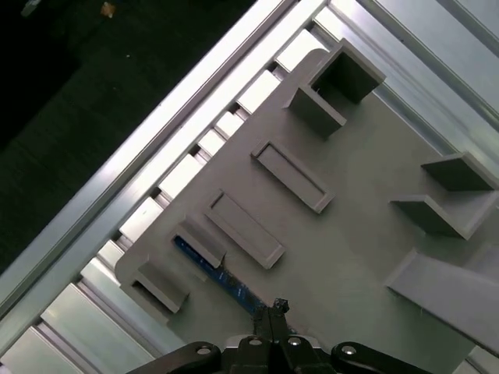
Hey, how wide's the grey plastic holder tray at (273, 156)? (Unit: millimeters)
17

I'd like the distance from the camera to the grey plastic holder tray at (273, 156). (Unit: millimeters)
197

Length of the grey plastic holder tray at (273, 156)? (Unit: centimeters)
5.7

